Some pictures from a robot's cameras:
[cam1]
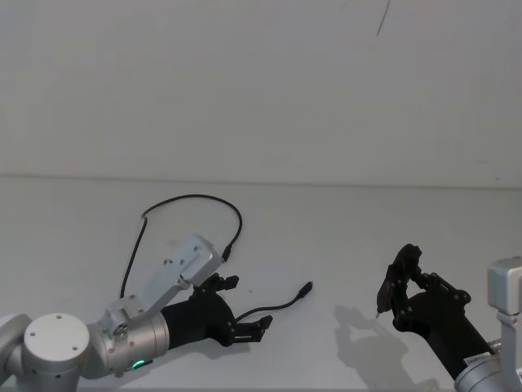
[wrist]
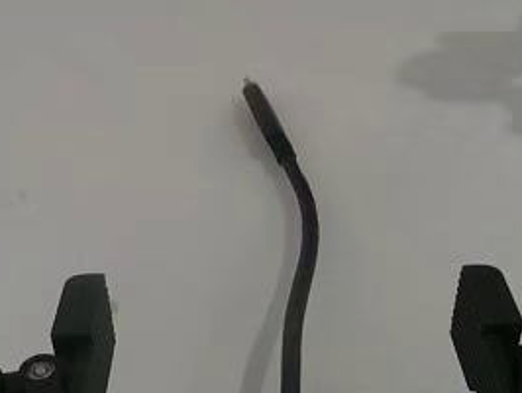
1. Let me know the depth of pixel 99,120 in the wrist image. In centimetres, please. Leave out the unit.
34
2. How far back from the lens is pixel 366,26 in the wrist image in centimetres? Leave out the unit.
35
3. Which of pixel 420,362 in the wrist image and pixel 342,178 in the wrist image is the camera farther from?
pixel 342,178 in the wrist image
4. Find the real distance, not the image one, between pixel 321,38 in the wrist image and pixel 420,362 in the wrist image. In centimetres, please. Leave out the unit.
17
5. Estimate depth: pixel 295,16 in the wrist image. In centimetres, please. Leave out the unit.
36
